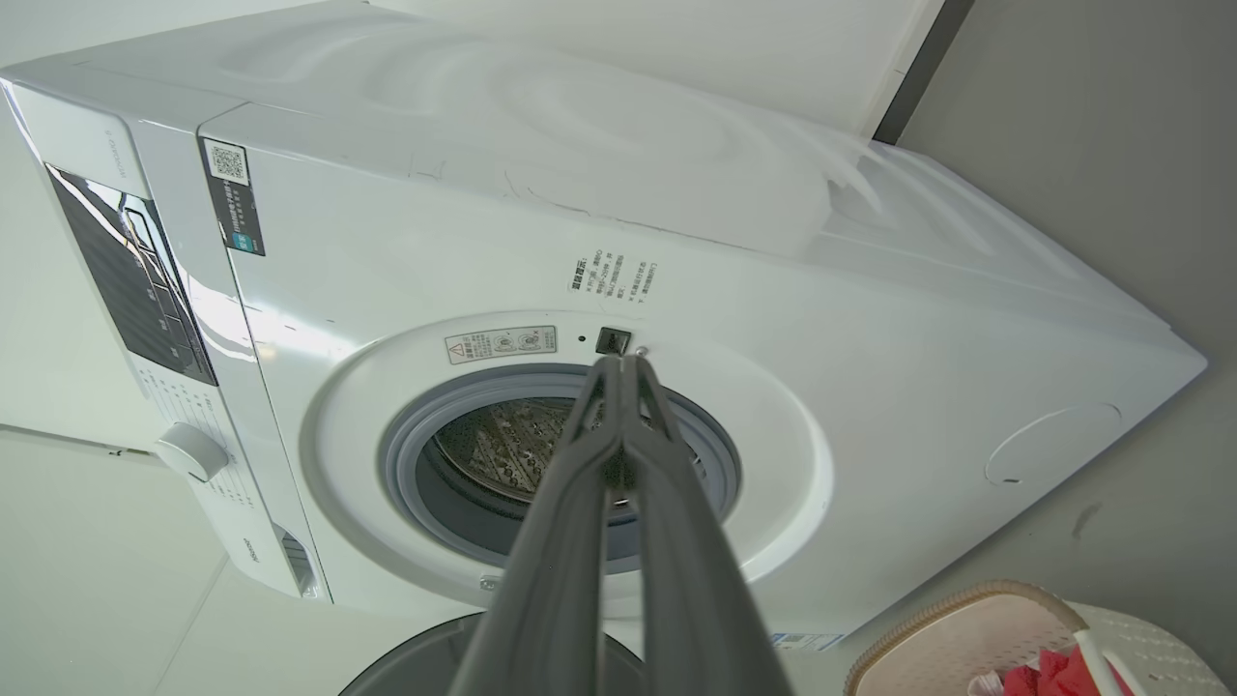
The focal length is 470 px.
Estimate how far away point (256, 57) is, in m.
0.319
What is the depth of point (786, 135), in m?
0.595
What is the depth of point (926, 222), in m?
0.429
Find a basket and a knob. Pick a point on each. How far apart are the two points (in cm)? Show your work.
Basket: pixel (986, 629), depth ≈ 40.2 cm
Knob: pixel (190, 452), depth ≈ 38.7 cm
Difference in the image plane ≈ 70.5 cm
Depth difference = 40.2 − 38.7 = 1.5 cm
Distance = √(difference in the image plane² + depth difference²) = √(70.5² + 1.5²) = 70.5 cm
